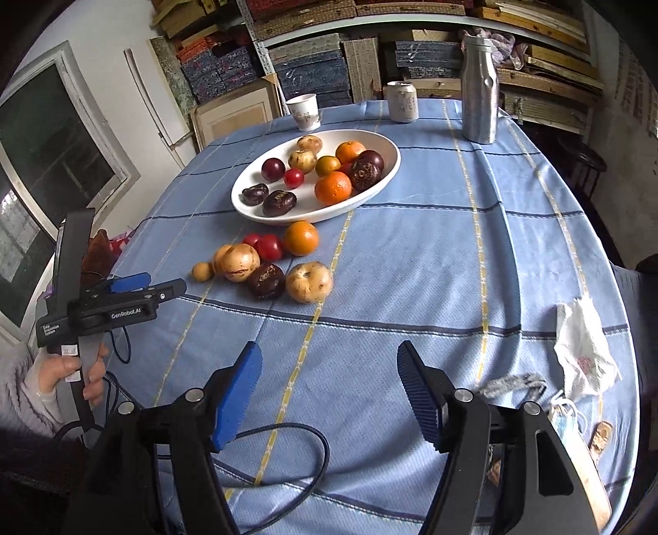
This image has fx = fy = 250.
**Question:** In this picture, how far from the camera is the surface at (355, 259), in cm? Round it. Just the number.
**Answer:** 27

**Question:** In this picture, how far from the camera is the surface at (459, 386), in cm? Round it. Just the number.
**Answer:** 17

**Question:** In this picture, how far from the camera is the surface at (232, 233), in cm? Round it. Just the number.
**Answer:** 35

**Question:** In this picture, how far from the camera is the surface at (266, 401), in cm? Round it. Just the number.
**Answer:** 20

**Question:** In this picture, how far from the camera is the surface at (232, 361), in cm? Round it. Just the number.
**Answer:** 23

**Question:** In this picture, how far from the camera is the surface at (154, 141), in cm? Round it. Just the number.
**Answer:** 109

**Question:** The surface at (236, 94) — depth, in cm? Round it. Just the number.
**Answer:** 111

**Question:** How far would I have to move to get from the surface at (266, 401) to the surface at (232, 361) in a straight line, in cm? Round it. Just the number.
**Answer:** 6

